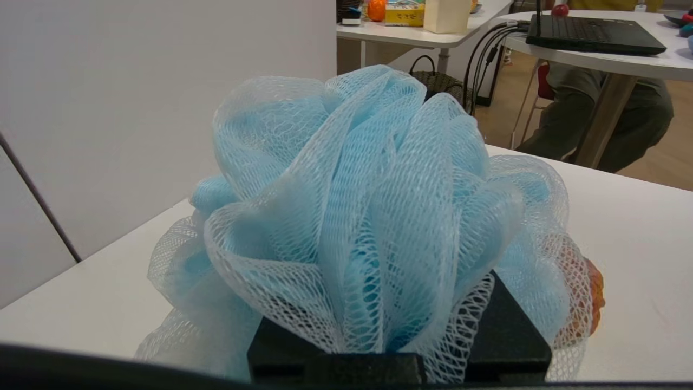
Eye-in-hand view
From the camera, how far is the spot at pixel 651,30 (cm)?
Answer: 112.5 centimeters
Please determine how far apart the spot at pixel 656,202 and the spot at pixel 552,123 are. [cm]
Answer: 166.0 centimeters
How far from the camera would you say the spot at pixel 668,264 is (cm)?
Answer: 30.0 centimeters
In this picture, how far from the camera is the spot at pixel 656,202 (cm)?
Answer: 37.2 centimeters
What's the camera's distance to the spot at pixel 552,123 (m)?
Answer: 1.804 meters
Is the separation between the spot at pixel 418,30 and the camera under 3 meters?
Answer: yes
